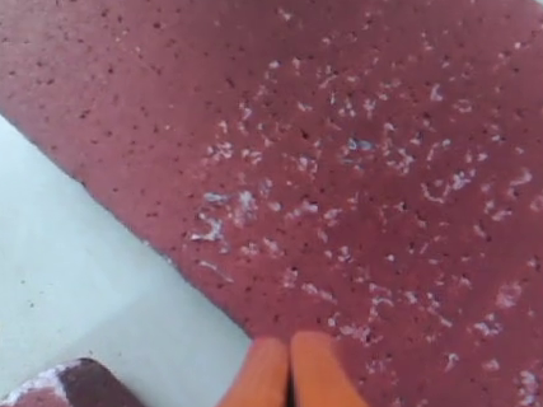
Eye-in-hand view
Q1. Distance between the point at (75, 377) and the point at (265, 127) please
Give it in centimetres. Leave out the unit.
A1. 9.3

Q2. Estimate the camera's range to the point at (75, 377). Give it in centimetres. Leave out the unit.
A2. 19.0

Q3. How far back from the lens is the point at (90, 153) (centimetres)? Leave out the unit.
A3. 18.9

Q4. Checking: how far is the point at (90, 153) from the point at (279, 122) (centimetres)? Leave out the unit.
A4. 5.7

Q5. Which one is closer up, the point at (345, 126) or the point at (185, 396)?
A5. point at (345, 126)

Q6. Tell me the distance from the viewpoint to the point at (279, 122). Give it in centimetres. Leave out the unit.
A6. 17.7

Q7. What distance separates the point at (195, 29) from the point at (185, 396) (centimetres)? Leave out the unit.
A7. 12.3

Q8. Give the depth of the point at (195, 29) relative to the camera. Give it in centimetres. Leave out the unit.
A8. 18.8

